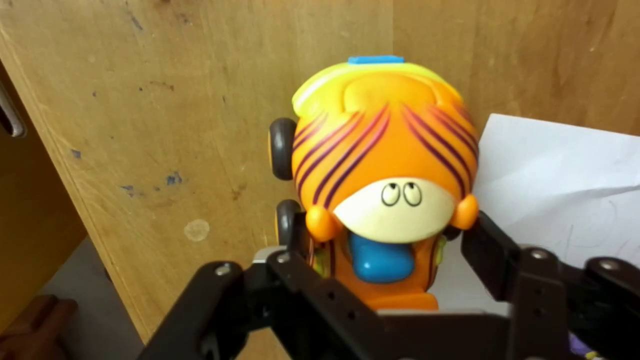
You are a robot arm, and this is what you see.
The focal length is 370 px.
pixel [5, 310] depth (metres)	0.253
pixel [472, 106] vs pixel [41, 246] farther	pixel [41, 246]
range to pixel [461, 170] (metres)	0.138
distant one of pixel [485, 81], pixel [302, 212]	pixel [485, 81]
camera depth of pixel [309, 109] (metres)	0.143
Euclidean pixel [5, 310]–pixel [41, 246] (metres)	0.048
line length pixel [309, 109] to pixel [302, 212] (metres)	0.043
